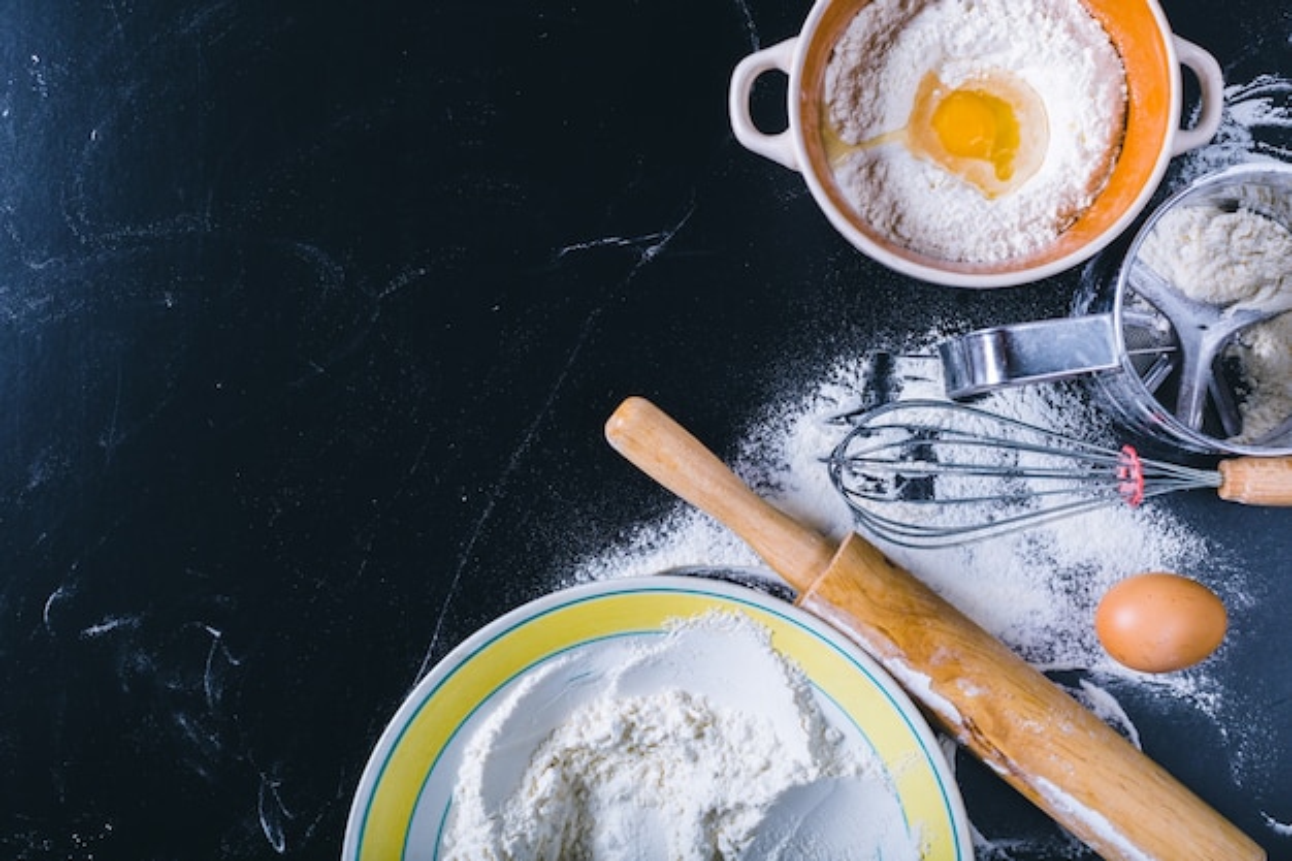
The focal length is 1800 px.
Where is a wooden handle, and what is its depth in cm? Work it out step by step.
Location: (717, 490)
Endpoints: (616, 411), (822, 570)
Size in pixels = √((822 - 616)² + (570 - 411)²) = 260 px
True size ≈ 11.4 cm
Depth = focal length × true size / size in pixels = 1800 × 11.4 / 260 = 78.9 cm
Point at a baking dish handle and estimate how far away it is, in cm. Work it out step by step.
Location: (741, 104)
Endpoints: (758, 52), (764, 157)
Size in pixels = √((764 - 758)² + (157 - 52)²) = 105 px
True size ≈ 4.5 cm
Depth = focal length × true size / size in pixels = 1800 × 4.5 / 105 = 77.1 cm
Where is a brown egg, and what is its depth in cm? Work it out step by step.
Location: (1160, 622)
Endpoints: (1094, 622), (1226, 622)
Size in pixels = 1226 - 1094 = 132 px
True size ≈ 5.7 cm
Depth = focal length × true size / size in pixels = 1800 × 5.7 / 132 = 77.7 cm
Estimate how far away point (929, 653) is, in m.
0.776
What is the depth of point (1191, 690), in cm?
81.6
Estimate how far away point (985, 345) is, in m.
0.787
